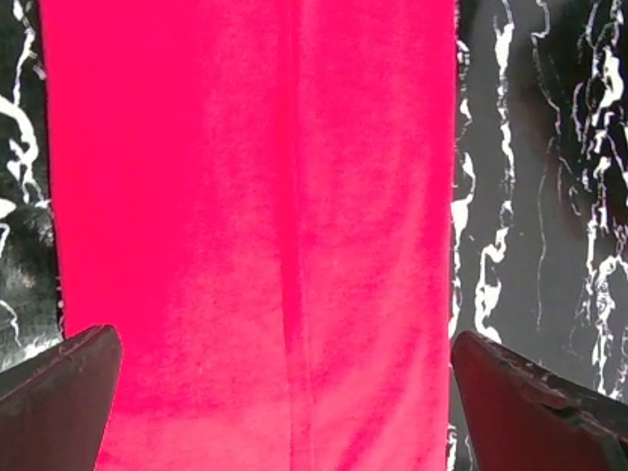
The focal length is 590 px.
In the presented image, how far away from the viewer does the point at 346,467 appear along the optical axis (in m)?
0.314

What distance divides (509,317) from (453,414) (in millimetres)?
76

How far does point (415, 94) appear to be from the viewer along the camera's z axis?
0.318 metres

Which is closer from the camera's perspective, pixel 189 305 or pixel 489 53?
pixel 189 305

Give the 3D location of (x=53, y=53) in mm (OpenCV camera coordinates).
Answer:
(-98, -69, 222)

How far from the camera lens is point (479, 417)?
0.434 feet

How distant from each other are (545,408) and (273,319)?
0.628ft

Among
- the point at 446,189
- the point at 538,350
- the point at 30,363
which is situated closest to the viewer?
the point at 30,363

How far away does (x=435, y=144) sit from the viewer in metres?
0.330

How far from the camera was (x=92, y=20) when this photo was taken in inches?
8.91

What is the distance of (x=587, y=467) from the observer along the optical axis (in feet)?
0.274

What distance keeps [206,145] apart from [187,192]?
0.021 m

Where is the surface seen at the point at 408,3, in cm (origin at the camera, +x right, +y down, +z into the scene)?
(4.9, -12.0, 31.4)

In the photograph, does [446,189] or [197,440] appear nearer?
[197,440]

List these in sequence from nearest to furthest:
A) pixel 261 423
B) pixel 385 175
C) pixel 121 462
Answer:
pixel 121 462 < pixel 261 423 < pixel 385 175

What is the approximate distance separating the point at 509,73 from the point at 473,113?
43 millimetres

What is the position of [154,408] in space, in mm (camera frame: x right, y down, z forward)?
(-69, 75, 248)

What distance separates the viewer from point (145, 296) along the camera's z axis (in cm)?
24.4

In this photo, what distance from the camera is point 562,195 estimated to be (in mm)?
418

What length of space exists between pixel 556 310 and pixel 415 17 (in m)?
0.231

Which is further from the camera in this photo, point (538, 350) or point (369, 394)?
point (538, 350)

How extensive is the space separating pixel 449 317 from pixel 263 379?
13.0cm

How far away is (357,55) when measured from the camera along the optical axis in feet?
0.968
